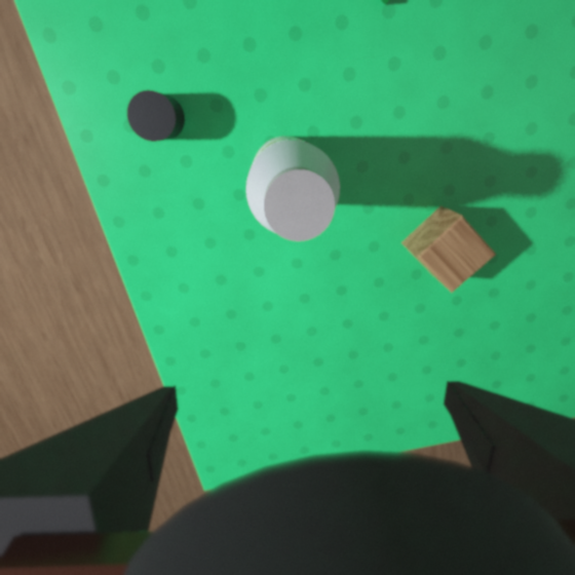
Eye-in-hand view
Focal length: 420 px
distance from the cylinder at pixel 155,116 to the spot at 141,67? No need to be exact. Answer: Approximately 49 millimetres.
Which one is farther, camera-wise: the cylinder at pixel 155,116 or the bottle at pixel 293,190? Answer: The cylinder is more distant.
Work out how far the spot at 141,67 is from the camera's viewpoint. No need to be exact. Answer: Maybe 286 millimetres.
Need depth of the cube at pixel 449,247 from the camera. No need to be exact. Answer: It's roughly 299 millimetres from the lens.
I'd like to know which is nearer the camera: the spot at 241,425 or the spot at 58,254. Answer: the spot at 241,425
